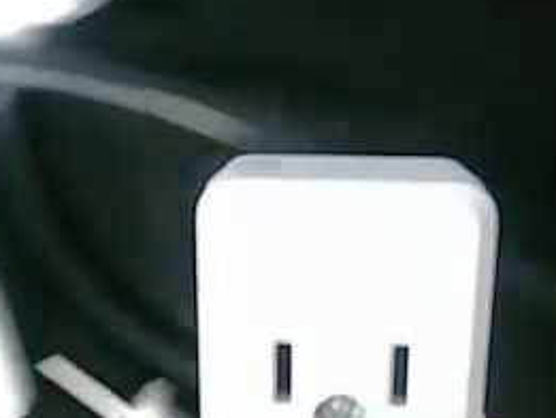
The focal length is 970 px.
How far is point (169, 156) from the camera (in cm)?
14.5
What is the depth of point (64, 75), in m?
0.132
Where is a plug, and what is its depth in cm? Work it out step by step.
Location: (346, 267)
Endpoints: (201, 405), (482, 405)
Size in the image = 482 - 201 = 281 px
Actual size ≈ 3.0 cm
Distance = focal length × actual size / size in the image = 970 × 3.0 / 281 = 10.4 cm
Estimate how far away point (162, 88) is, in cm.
14.1
